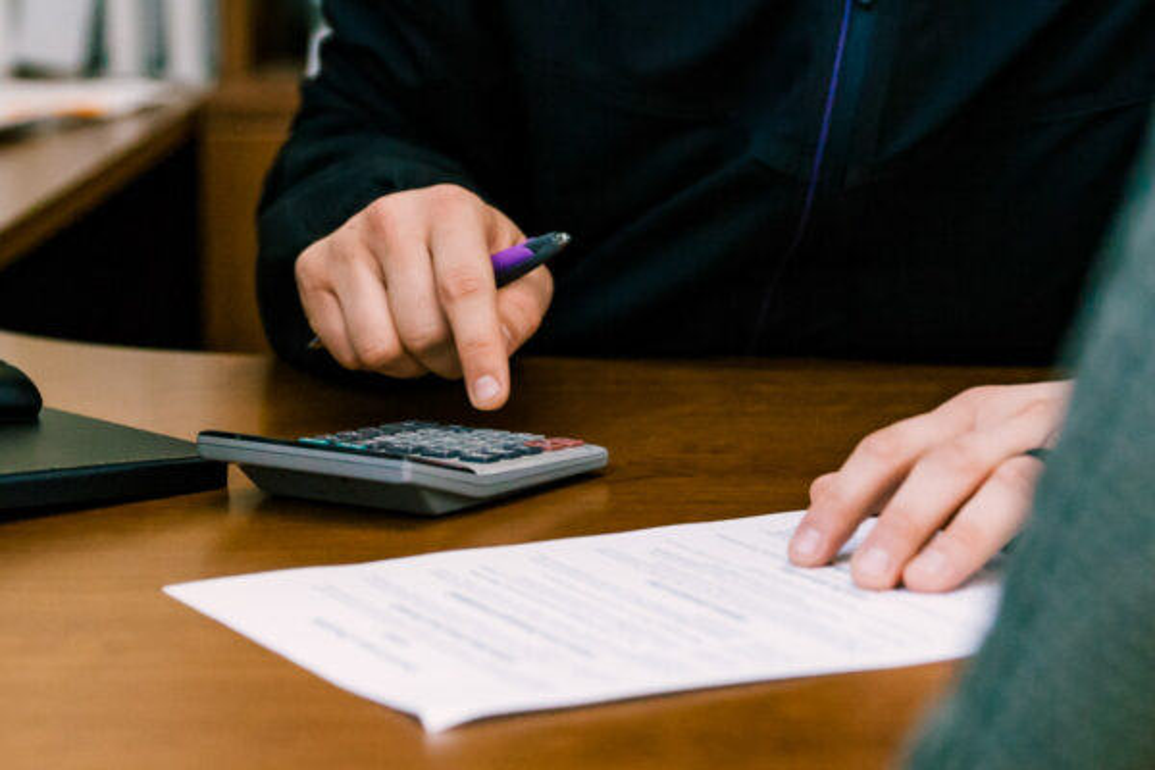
the paper document at [588, 622] depth from viewpoint - 67.7 centimetres
viewer distance to the pen at [513, 262] - 98.3 centimetres
the surface at [1103, 372] or the calculator at [405, 462] farther away - The calculator at [405, 462]
closer: the surface at [374, 607] or the surface at [774, 10] - The surface at [374, 607]
depth reading for the surface at [403, 645] - 65.8 centimetres
Distance (the calculator at [405, 462], the paper document at [588, 622]) - 14.7 centimetres
